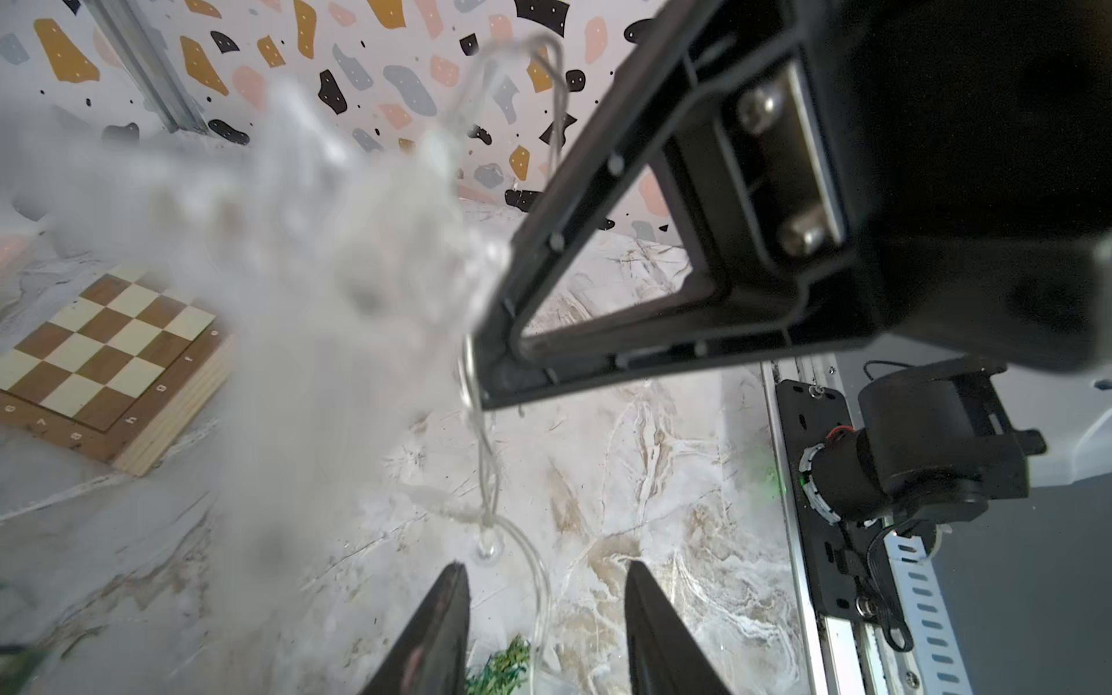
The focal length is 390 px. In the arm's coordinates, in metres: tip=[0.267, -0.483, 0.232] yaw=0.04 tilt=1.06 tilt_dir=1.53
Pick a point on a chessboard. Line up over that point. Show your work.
Chessboard: pixel (110, 377)
Spot straight below the gripper: (509, 621)
Offset right in the picture ≈ -0.300 m
Offset up in the picture ≈ 0.142 m
Picture right, in the arm's axes = (cos(yaw), sin(yaw)) = (cos(0.04), sin(0.04)) = (0.999, 0.040)
Picture up, in the arm's axes = (-sin(yaw), cos(yaw)) = (-0.040, 0.999)
Move = offset right · picture right + offset up · picture up = -0.300 · (0.999, 0.040) + 0.142 · (-0.040, 0.999) = (-0.305, 0.130) m
Target = tip + move = (0.267, -0.483) + (-0.305, 0.130) = (-0.038, -0.353) m
Length of the move = √((-0.305)² + 0.130²) = 0.332 m
Lined up before the move (within 0.02 m)? 0.332 ≥ 0.02, so no
